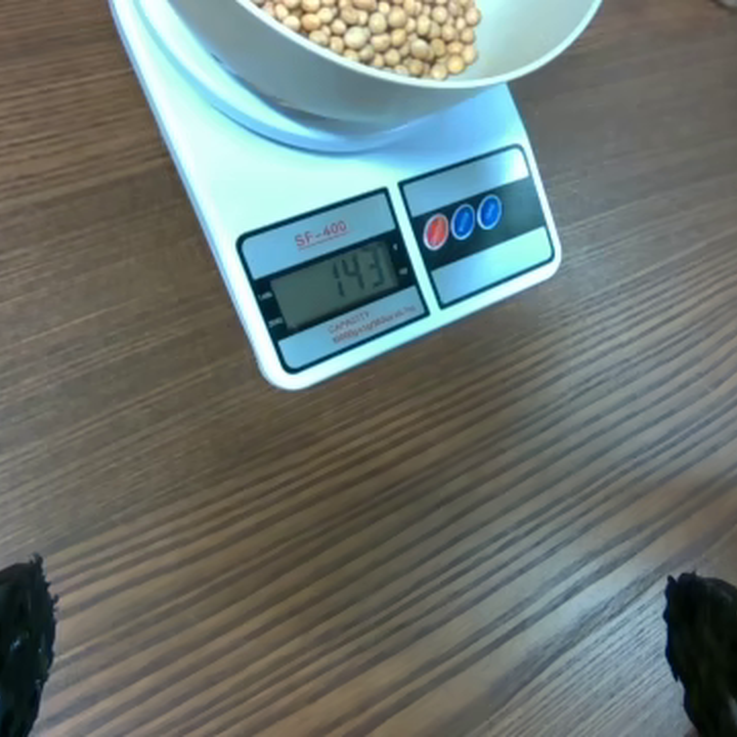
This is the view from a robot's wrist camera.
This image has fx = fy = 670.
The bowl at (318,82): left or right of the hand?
left
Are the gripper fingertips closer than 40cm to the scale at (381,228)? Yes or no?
yes
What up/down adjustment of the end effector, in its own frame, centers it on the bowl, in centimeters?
6.2 up
